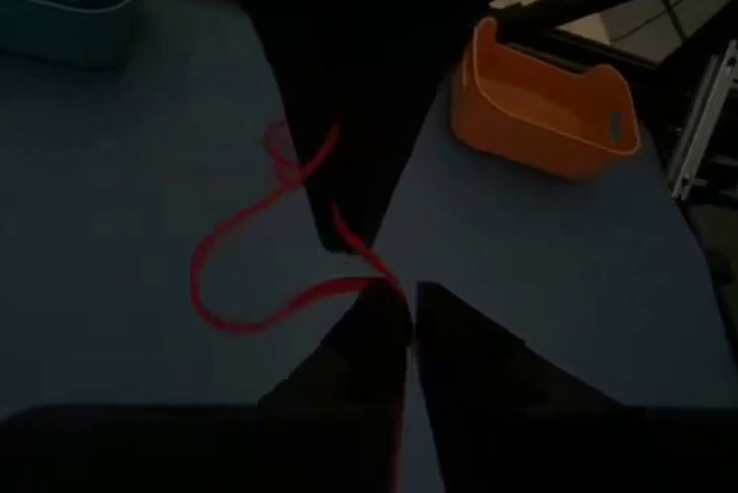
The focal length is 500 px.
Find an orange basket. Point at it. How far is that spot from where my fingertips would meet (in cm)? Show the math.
Where the fingertips would meet: pixel (412, 308), depth ≈ 11.0 cm
Orange basket: pixel (565, 106), depth ≈ 47.2 cm
Forward = object depth − fingertip depth = 47.2 − 11.0 = 36.2 cm
Right of the fingertips ≈ 18.0 cm
Down from the fingertips ≈ -12.8 cm
Total distance = √(forward² + right² + down²) = √(36.2² + 18.0² + (-12.8)²) = 42.4 cm
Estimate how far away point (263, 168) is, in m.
0.343
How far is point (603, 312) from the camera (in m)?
0.384
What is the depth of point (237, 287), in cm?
29.6
